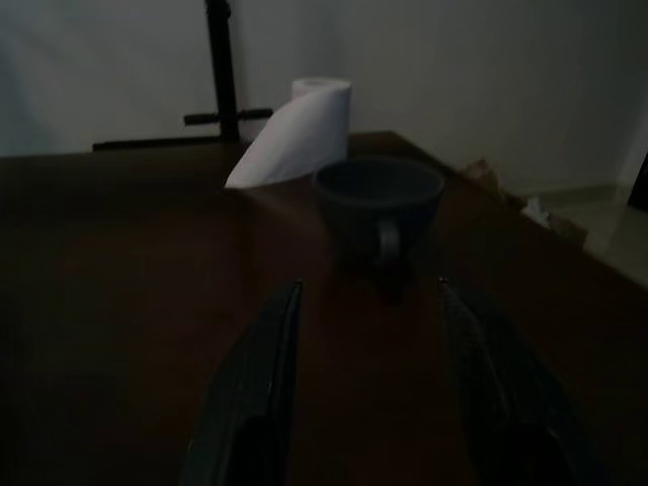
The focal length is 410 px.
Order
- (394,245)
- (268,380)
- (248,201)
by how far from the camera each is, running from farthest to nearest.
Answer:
(248,201) → (394,245) → (268,380)

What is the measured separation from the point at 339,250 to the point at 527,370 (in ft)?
0.77

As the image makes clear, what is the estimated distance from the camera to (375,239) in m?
0.26

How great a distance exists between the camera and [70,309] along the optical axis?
9.75 inches

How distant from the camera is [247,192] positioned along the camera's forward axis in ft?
1.34

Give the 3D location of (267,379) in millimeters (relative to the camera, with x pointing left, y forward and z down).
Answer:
(10, 69, 24)

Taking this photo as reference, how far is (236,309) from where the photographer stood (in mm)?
241

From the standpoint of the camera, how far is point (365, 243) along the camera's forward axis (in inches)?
10.36

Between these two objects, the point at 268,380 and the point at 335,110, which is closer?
the point at 268,380

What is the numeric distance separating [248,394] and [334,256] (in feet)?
0.76

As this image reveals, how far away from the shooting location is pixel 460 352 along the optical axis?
87mm

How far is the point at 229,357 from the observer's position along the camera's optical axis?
0.08m

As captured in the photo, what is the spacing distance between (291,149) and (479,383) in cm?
37.8

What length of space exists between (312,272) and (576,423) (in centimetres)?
21.5

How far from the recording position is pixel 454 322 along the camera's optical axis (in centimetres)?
9.3

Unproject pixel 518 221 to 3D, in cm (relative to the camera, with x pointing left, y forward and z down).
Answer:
(-17.0, 35.9, -1.5)

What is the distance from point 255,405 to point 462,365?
4.4 centimetres

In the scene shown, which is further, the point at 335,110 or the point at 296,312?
the point at 335,110

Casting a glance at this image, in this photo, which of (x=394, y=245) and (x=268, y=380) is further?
(x=394, y=245)

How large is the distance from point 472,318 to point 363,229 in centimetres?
17.3

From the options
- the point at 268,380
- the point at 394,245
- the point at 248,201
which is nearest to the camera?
the point at 268,380

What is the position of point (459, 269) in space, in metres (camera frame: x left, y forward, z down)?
(-0.092, 0.281, 0.022)

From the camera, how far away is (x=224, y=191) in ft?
1.36
